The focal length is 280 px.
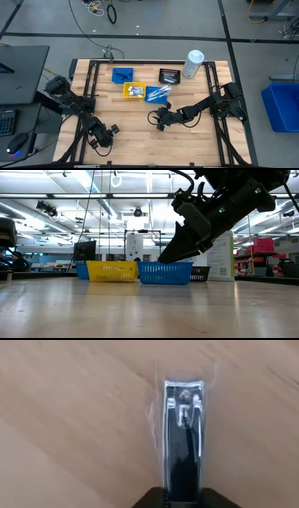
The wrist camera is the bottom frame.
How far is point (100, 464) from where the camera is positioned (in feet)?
0.345

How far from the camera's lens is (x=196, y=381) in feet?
0.340

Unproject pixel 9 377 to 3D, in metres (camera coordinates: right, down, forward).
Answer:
(-0.053, -0.017, 0.110)

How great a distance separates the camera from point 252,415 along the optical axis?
0.343ft

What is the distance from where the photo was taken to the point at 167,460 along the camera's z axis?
97 mm

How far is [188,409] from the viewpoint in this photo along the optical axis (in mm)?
97

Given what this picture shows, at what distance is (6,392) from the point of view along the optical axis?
11.0 centimetres

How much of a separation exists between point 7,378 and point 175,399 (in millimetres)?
64

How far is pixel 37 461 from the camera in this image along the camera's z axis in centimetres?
10.6

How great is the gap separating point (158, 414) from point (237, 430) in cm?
3.0

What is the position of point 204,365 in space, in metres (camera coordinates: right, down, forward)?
(0.020, -0.021, 0.107)

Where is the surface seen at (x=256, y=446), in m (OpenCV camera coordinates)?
(0.040, 0.008, 0.103)

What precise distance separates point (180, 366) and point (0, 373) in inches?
2.68

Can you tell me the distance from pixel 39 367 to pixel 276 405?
9.0cm

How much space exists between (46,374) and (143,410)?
0.128ft

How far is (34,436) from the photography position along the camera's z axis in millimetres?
107

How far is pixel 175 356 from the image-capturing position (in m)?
0.108
